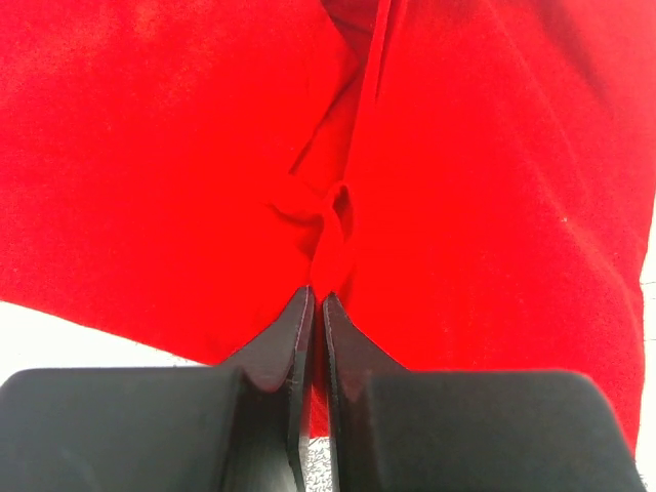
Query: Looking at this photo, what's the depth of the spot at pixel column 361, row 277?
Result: approx. 17.1 cm
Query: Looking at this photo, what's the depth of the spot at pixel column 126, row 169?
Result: approx. 17.5 cm
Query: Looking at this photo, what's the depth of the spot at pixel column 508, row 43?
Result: approx. 18.7 cm
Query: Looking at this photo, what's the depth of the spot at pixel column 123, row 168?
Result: approx. 17.5 cm
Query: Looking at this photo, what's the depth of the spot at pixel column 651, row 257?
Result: approx. 19.9 cm
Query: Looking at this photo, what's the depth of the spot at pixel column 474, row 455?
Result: approx. 2.9 cm
